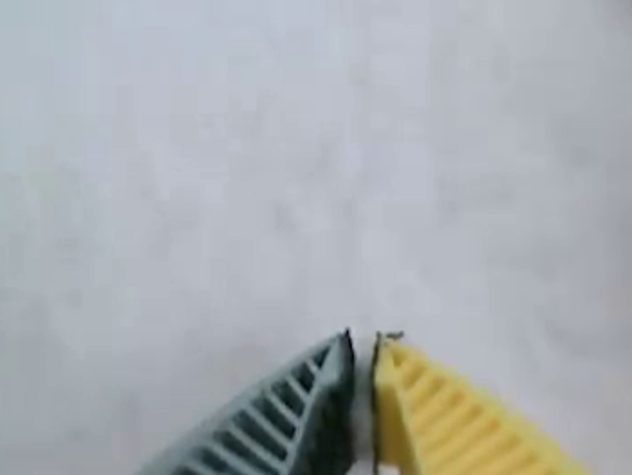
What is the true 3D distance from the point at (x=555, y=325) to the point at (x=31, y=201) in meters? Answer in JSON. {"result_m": 0.128}
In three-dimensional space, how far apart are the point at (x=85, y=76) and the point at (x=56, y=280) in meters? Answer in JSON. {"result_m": 0.056}
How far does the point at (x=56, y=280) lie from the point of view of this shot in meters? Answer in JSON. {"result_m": 0.197}
